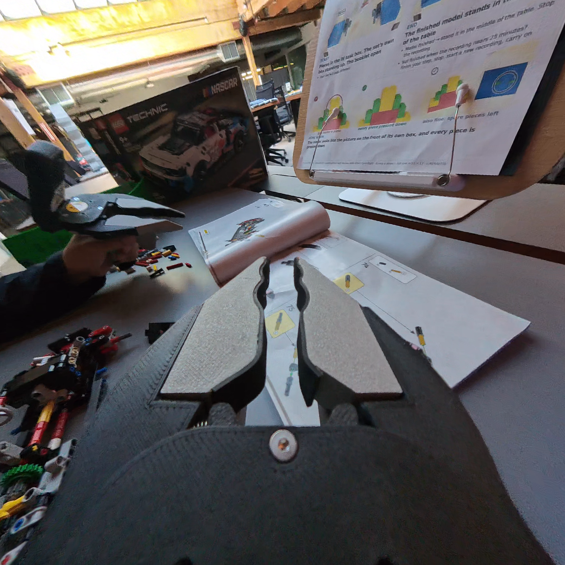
Operator: How far from the camera would you say the half-built model near 52,397 is in m?
Robot: 0.222 meters
Operator: Does the big open instruction booklet near 397,305 sit beyond the 0.5 meters mark from the camera?
Robot: no
Operator: Can you see whether the toy car box near 183,134 or the grey worktop near 504,443 is farther from the camera?
Robot: the toy car box
